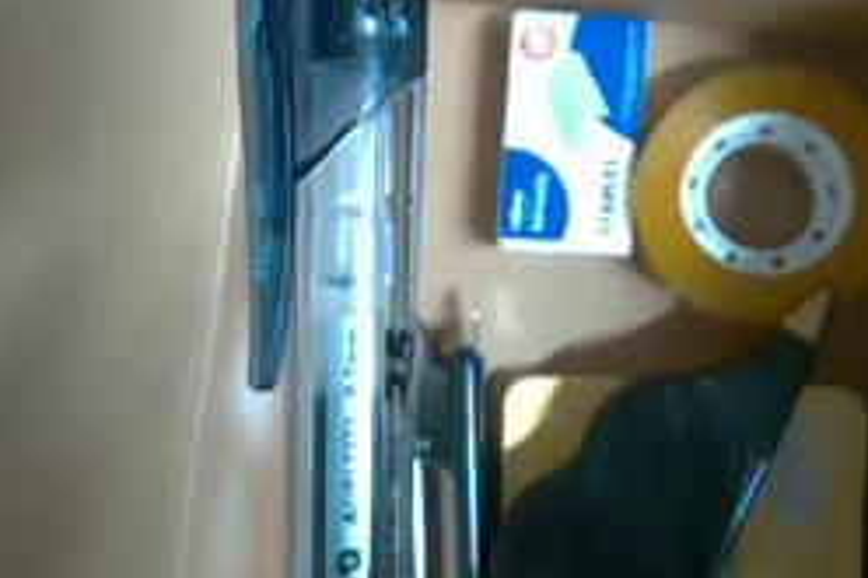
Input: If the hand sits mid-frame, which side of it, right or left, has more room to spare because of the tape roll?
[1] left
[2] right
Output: 1
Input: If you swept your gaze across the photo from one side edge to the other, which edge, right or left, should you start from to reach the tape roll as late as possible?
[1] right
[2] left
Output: 2
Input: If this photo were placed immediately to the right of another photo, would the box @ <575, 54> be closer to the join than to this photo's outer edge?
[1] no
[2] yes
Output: 1
